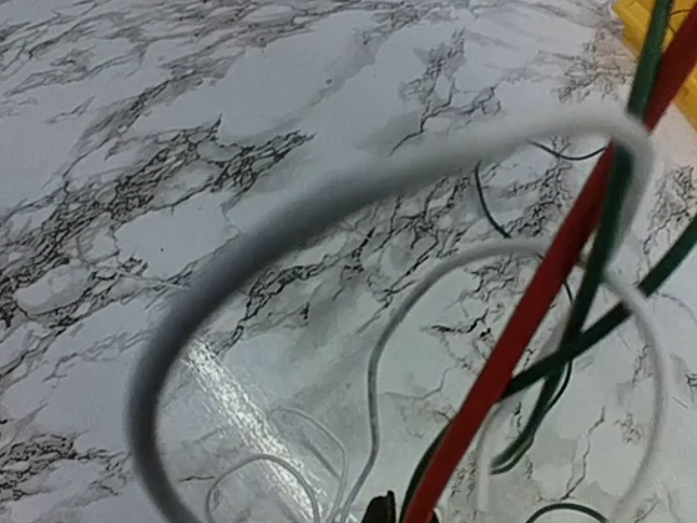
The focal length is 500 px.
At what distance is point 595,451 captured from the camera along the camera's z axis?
0.200 m

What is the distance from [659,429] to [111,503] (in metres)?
0.254

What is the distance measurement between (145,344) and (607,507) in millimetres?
218

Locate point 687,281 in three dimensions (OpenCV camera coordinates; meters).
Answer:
(0.215, 0.013, 0.266)

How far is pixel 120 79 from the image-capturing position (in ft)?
0.970

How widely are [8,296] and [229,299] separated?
11.4 centimetres

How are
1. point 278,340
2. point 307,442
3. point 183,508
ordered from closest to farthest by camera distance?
point 183,508 < point 307,442 < point 278,340

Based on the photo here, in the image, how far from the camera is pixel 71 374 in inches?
7.50

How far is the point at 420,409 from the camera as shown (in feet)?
0.671

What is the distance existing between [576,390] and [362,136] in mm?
185

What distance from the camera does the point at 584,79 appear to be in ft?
1.236

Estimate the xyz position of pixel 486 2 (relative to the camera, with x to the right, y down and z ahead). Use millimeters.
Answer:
(130, -253, 428)

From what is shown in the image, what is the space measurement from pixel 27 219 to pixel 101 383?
0.105 meters

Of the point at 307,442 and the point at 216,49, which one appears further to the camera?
the point at 216,49

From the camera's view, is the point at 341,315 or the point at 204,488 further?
the point at 341,315

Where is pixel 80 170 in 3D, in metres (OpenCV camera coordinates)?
(-0.151, -0.050, 0.250)

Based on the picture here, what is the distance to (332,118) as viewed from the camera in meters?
0.296

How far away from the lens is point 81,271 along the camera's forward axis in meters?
0.218

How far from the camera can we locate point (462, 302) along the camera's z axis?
9.33 inches

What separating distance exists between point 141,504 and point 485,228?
216 millimetres

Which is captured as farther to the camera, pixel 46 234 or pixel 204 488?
pixel 46 234

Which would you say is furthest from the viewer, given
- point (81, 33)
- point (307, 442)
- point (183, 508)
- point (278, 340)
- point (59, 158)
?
point (81, 33)

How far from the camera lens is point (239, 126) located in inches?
11.11
